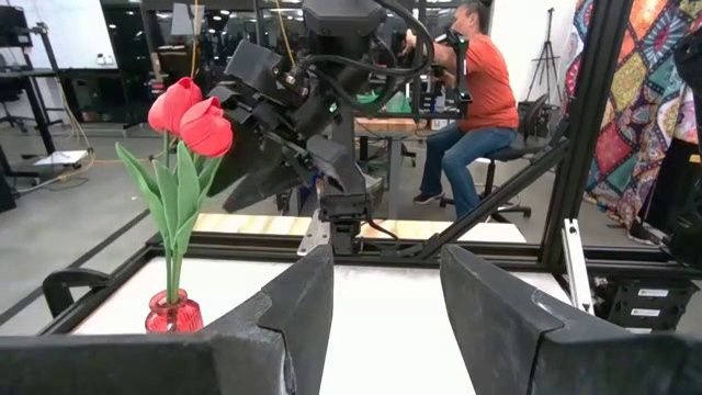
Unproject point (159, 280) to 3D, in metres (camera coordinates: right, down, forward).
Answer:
(-0.329, 0.134, 0.596)

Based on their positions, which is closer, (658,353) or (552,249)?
(658,353)

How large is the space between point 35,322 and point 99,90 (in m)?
4.130

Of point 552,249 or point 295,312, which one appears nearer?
point 295,312

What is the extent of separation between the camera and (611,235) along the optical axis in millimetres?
2414

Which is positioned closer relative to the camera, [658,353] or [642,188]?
[658,353]

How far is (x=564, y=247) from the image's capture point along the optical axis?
56.9 cm

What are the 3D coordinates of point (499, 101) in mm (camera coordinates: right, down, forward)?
(819, -561, 1997)

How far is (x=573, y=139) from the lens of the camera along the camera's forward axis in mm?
518

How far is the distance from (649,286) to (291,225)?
665 mm

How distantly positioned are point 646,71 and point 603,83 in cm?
250.3

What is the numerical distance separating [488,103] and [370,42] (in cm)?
190.3

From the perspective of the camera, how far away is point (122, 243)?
7.713 ft

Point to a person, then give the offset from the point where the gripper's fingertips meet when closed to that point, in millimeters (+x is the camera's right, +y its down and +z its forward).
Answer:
(476, 104), offset (694, -573, 1934)

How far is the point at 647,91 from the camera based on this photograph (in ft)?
7.518

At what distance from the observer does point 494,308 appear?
0.240 ft

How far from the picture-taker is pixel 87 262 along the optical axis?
213.4 centimetres

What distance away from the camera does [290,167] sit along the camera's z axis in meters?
0.342
